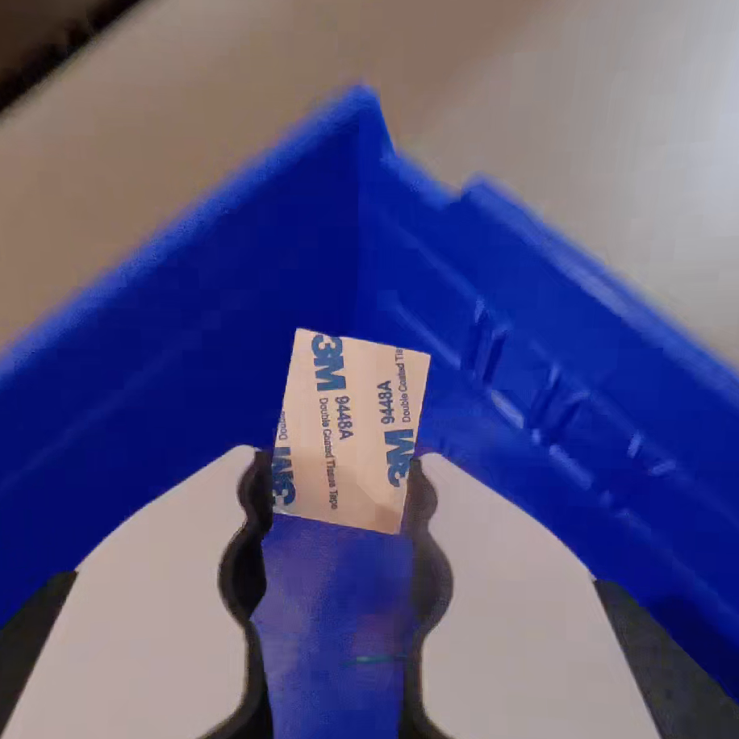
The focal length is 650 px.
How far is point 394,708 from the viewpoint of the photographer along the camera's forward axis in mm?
179

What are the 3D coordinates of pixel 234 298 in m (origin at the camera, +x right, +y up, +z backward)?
(-0.033, 0.014, -0.160)

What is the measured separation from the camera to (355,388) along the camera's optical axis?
0.147 metres

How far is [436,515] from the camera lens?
4.07 inches

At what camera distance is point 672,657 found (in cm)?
7.6

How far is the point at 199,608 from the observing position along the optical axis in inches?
3.20

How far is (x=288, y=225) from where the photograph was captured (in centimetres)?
15.9

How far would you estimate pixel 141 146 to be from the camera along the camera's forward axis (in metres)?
0.293

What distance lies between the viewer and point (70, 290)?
260 millimetres

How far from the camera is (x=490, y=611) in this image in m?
0.082

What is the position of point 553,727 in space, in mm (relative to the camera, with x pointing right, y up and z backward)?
(20, -40, -65)
